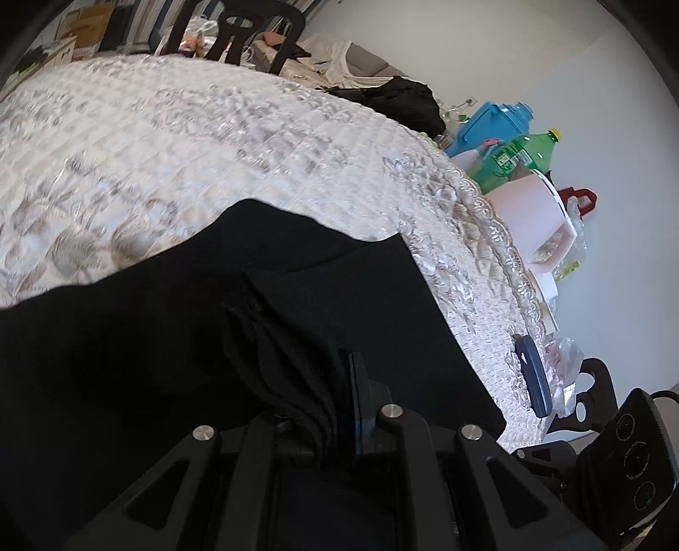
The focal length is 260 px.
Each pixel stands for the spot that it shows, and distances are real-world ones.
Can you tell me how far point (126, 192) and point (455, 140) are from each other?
0.772 metres

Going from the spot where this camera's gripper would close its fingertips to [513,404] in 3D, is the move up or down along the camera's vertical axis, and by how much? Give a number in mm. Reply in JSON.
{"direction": "down", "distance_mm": 115}

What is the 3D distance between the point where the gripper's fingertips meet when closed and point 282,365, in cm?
4.7

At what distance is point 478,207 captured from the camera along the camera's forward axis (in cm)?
37.5

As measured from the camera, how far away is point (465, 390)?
0.599 feet

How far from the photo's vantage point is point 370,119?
17.06 inches

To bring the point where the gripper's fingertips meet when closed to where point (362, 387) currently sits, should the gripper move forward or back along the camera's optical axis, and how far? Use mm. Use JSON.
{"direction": "back", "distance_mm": 43}

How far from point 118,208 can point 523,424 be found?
0.487 metres

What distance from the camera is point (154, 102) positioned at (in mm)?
162

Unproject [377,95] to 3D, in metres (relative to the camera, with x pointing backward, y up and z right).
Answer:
(-1.205, 1.167, 0.249)

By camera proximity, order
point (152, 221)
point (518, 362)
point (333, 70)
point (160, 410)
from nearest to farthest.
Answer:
point (160, 410) < point (152, 221) < point (518, 362) < point (333, 70)

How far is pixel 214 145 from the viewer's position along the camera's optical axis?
18.1 centimetres

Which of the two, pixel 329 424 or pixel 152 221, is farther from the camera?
pixel 152 221

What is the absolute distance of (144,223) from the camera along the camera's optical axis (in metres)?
0.118

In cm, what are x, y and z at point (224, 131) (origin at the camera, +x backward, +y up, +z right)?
(-19.7, 15.3, -10.5)

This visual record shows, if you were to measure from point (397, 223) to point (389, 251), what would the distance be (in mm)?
101

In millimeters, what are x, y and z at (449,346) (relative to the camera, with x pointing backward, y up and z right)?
(-195, -43, 92)

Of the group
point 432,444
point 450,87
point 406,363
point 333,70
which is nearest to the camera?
point 432,444

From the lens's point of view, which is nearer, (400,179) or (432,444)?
(432,444)

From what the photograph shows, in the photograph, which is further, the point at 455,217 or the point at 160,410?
the point at 455,217

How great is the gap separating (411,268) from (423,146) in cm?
36.9

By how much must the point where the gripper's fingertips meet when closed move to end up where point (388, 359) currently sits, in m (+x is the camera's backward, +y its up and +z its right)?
(-0.028, -0.007, 0.034)

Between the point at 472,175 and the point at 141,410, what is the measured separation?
0.637 meters

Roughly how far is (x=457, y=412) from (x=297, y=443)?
0.493 feet

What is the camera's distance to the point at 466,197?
0.389 metres

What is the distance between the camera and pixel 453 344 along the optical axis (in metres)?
0.198

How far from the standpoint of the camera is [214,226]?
0.129 meters
